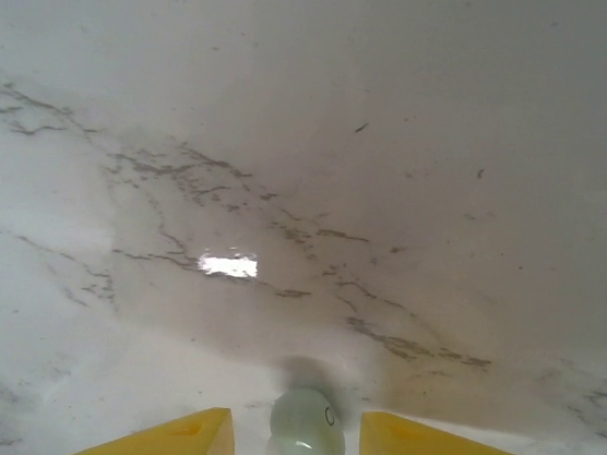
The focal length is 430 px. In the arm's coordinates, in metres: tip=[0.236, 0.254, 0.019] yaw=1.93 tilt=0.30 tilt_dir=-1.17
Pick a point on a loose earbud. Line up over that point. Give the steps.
Loose earbud: at (308, 433)
Going straight down, the gripper lands at: (301, 417)
Gap right in the image ≈ 0.002 m
Gap up in the image ≈ -0.002 m
Image right, in the arm's axes = (cos(yaw), sin(yaw)) = (cos(1.93), sin(1.93)) = (-0.352, 0.936)
Image up, in the arm's axes = (-sin(yaw), cos(yaw)) = (-0.936, -0.352)
Move = gap right × image right + gap up × image up = 0.002 × (-0.352, 0.936) + (-0.002) × (-0.936, -0.352) = (0.001, 0.003) m
Goal = tip + move = (0.236, 0.254) + (0.001, 0.003) = (0.237, 0.257) m
Distance to move = √(0.001² + 0.003²) = 0.003 m
Lined up before moving (within 0.02 m)? 0.003 < 0.02, so yes
